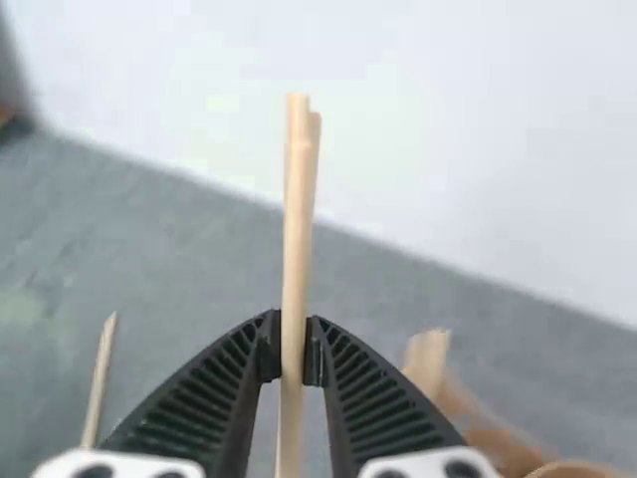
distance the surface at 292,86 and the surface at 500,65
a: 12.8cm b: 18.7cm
b

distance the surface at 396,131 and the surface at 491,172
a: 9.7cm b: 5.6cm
a

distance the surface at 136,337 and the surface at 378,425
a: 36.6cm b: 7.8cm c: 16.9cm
a

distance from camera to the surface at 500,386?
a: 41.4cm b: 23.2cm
a

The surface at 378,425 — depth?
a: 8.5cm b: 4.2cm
a

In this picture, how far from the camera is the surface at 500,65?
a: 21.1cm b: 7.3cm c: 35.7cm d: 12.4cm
c

